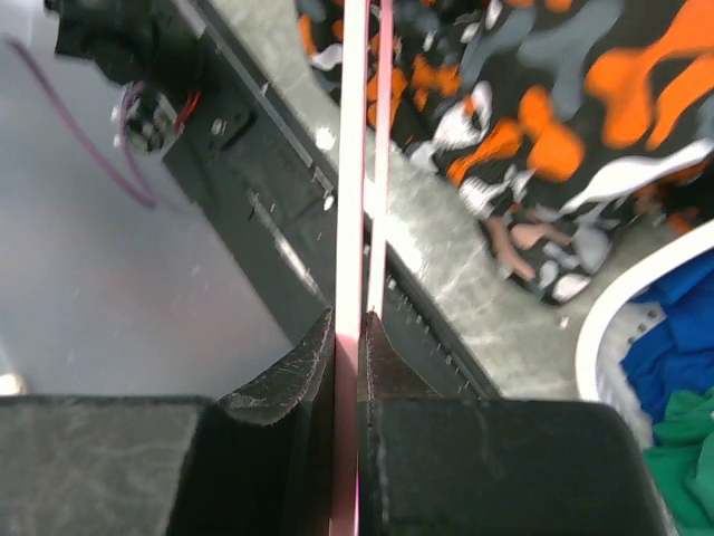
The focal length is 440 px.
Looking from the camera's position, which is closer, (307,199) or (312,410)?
(312,410)

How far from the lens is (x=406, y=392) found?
8.0cm

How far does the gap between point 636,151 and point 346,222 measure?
0.498 ft

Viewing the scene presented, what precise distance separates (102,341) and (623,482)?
0.580 metres

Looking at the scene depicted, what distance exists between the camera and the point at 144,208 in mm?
482

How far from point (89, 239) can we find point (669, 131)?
22.09 inches

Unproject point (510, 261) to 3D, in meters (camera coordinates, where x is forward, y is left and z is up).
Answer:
(0.337, -0.111, 0.003)

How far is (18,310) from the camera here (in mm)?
556

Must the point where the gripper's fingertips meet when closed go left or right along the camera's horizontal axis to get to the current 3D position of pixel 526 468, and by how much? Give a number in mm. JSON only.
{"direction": "right", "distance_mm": 16}

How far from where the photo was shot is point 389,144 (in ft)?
1.278

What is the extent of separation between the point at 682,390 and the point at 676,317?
47mm

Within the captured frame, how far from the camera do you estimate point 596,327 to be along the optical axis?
25.4 cm

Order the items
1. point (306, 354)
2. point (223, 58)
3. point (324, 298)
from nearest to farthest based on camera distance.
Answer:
point (306, 354), point (324, 298), point (223, 58)

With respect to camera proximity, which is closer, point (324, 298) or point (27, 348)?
point (324, 298)

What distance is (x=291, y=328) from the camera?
42.0 cm

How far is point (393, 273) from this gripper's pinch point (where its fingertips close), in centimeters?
24.1

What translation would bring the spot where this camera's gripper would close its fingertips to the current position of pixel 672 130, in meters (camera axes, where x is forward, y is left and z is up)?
(0.040, -0.139, 0.078)

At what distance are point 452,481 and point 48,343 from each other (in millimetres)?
650

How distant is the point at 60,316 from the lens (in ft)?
1.734

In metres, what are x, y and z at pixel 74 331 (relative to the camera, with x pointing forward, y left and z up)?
(0.521, 0.350, -0.078)

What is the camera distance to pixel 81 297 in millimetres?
516

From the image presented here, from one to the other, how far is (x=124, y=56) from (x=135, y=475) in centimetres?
41.4

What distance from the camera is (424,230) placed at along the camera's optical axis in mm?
378

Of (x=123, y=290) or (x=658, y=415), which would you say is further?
(x=123, y=290)

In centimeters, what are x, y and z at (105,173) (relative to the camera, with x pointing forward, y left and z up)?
(50.3, 30.2, 10.7)

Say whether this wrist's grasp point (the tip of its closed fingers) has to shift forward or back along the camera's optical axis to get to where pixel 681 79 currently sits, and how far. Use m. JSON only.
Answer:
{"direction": "forward", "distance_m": 0.037}

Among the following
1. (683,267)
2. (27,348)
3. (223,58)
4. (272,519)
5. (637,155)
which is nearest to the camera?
(272,519)
